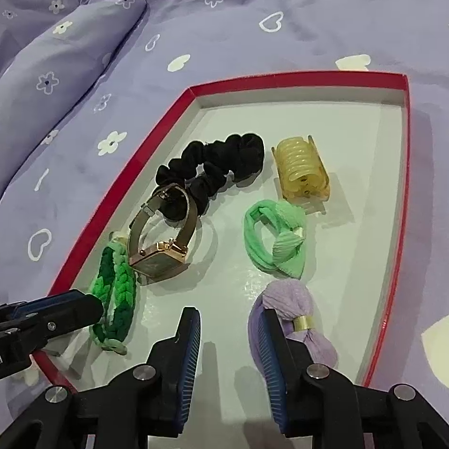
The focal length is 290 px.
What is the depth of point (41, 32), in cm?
49.8
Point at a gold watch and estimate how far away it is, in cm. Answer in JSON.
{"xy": [163, 256], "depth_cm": 17.4}
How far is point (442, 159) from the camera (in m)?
0.15
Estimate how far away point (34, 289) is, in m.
0.24
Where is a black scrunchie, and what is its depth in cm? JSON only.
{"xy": [240, 155], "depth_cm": 19.9}
